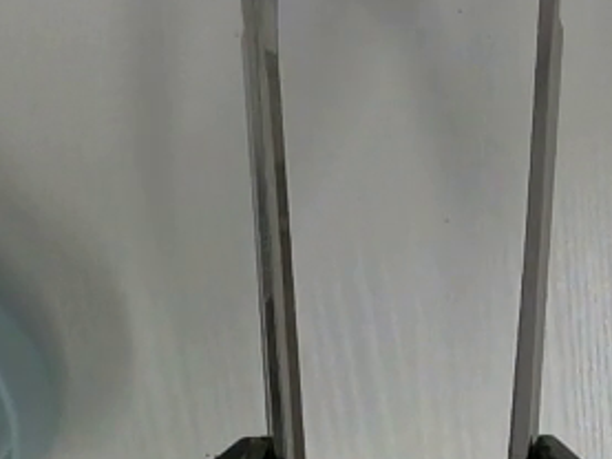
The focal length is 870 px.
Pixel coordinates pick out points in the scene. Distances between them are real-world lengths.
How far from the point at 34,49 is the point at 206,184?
2.26 inches

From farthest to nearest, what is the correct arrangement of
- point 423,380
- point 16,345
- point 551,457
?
point 423,380 > point 16,345 > point 551,457

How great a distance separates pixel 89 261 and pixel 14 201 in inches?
1.01

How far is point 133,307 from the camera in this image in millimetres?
252

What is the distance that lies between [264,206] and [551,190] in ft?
0.275

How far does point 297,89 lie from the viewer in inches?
9.84

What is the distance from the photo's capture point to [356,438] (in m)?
0.254

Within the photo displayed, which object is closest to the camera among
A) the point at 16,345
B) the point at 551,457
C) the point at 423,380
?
the point at 551,457

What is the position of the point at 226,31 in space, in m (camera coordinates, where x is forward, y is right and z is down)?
(0.249, -0.021, -0.053)

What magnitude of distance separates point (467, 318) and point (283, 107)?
8.1 cm

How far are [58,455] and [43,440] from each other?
1.7 cm

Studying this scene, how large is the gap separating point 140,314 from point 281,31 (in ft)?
0.291

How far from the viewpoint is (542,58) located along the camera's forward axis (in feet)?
0.822

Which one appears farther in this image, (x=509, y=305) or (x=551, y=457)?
(x=509, y=305)

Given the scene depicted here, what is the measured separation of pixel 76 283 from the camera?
251 mm

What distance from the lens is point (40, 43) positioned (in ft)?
0.816

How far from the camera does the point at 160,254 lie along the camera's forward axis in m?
0.251

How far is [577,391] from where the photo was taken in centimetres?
25.5

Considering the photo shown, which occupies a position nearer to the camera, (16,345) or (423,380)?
(16,345)

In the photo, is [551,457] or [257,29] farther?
[257,29]

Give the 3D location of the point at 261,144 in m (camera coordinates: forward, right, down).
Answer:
(0.250, -0.012, -0.023)

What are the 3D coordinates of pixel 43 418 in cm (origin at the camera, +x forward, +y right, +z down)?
(23.7, -7.1, 5.2)

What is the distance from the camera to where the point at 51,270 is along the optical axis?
0.824 ft
